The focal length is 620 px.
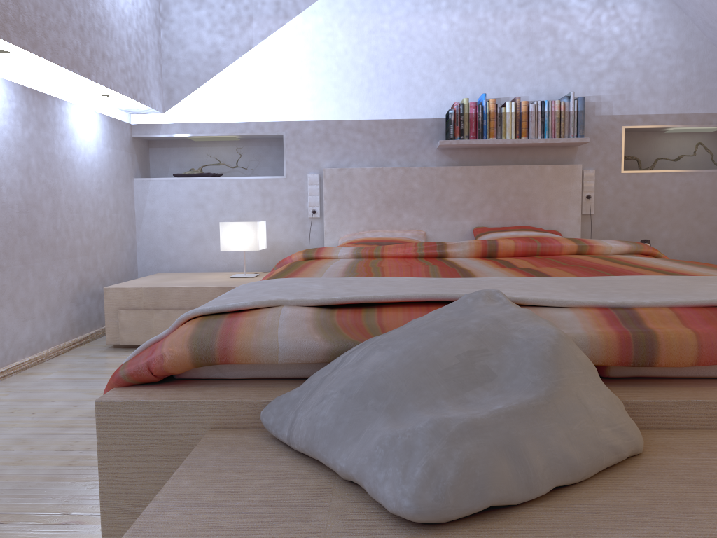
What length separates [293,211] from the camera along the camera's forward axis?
4132 millimetres

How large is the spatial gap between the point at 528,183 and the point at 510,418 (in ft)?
10.8

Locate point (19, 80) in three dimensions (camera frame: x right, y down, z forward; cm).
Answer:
(-156, -87, 286)

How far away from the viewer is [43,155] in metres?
3.05

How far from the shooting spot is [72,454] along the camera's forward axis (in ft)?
6.00

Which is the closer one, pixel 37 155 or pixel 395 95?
pixel 37 155

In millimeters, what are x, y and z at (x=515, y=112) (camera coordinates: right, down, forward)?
(974, -970, 3848)

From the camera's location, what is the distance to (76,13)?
2943mm

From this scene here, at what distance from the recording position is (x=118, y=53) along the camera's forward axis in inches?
134

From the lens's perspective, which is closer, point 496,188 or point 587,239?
point 587,239

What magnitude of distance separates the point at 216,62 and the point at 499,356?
11.8 feet

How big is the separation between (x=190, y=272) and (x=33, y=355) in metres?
1.37

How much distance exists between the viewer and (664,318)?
1255 millimetres

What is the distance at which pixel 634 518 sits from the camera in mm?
786

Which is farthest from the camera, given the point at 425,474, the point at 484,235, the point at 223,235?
the point at 484,235

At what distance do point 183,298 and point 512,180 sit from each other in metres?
2.15

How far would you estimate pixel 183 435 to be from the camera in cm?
114

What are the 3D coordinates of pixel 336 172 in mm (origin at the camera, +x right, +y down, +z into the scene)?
(-142, -620, 3997)

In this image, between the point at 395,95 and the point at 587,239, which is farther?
the point at 395,95

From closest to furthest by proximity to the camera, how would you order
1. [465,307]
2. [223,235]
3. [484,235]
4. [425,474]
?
[425,474] → [465,307] → [223,235] → [484,235]

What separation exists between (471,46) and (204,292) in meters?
2.30

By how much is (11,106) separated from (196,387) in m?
2.22

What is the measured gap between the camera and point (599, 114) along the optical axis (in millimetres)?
3995
